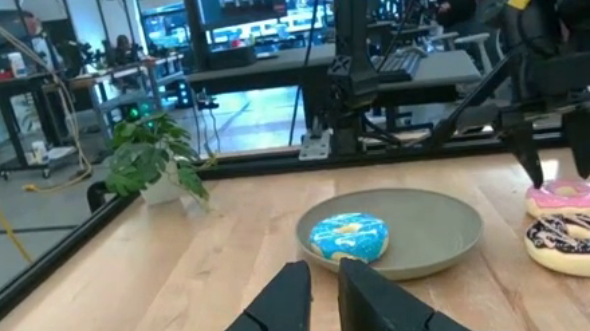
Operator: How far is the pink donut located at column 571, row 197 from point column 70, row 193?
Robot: About 3498 mm
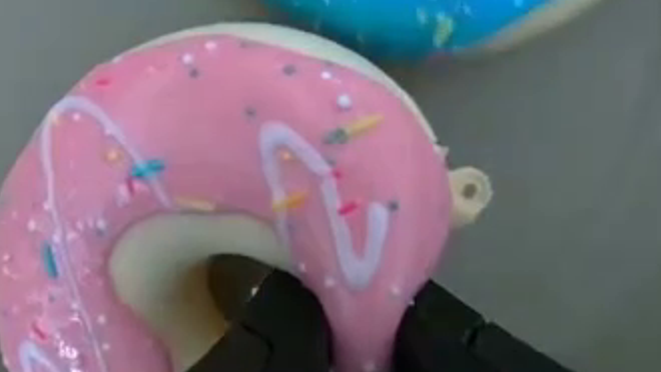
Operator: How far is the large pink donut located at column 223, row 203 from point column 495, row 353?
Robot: About 38 mm
